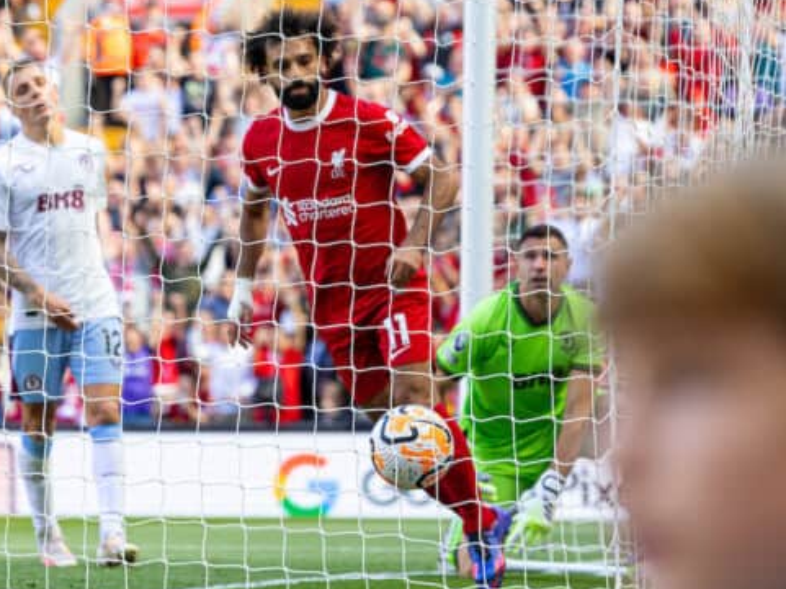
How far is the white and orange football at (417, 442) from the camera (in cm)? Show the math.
Edge pixels: (411, 404), (411, 490)
Physical size ≈ 27.9 cm
Apparent size = 490 - 404 = 86 px
Focal length ≈ 3490 px
Depth = focal length · physical size / apparent size = 3490 · 27.9 / 86 = 1132.2 cm
